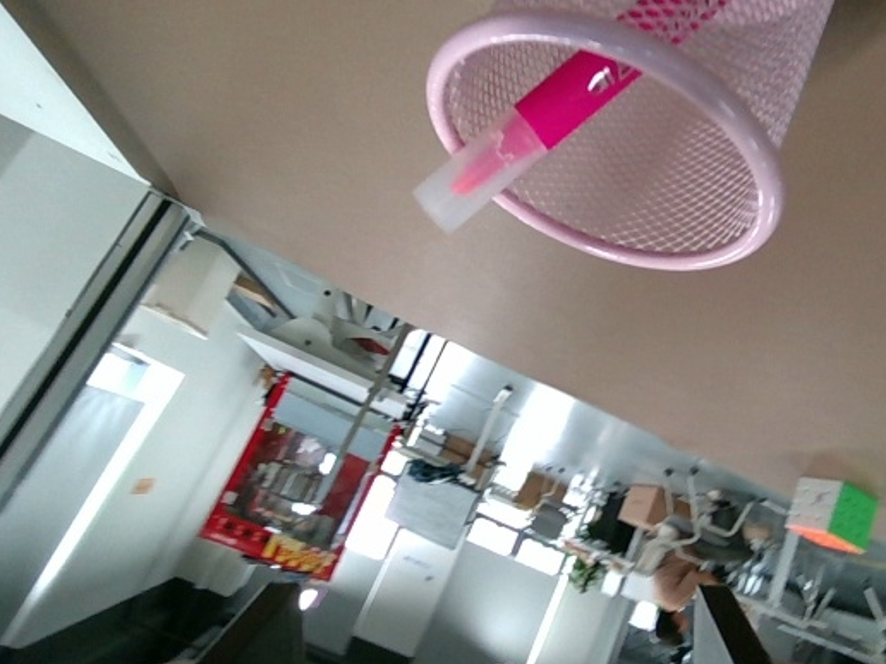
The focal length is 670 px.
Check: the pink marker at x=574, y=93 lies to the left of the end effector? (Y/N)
N
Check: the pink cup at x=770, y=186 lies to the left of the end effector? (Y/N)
N
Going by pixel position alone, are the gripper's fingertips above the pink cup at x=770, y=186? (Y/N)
N
